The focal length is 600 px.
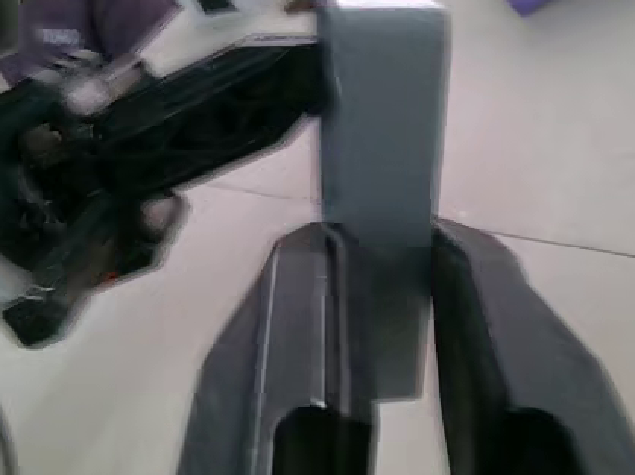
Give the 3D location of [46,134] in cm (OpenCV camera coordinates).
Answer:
(-6.8, -2.6, 14.8)

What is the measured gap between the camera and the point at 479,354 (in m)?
0.065

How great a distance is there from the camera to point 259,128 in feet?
0.480

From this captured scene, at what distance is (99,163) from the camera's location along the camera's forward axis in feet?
0.494

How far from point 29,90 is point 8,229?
0.115 feet

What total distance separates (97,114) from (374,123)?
91mm

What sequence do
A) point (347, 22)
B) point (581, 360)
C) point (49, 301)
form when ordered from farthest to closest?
point (49, 301)
point (347, 22)
point (581, 360)

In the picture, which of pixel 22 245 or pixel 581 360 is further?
pixel 22 245

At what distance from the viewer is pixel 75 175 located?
0.153m

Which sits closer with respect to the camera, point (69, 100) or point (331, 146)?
point (331, 146)

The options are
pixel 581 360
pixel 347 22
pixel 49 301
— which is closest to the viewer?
pixel 581 360

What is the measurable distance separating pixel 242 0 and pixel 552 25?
0.380 meters

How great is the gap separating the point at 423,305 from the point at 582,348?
3.5cm

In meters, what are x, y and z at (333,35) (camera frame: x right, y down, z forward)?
(0.002, -0.030, 0.088)

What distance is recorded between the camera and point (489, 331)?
2.60 inches

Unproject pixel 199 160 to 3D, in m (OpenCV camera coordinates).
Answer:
(-0.030, -0.020, 0.151)

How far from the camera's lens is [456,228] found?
9.6cm

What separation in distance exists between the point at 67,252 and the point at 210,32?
63.1 centimetres

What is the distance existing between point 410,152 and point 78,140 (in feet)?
0.309

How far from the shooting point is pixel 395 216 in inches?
3.71

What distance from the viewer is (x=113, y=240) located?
0.154 metres

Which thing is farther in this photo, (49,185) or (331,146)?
(49,185)

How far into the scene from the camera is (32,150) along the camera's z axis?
14.9 cm
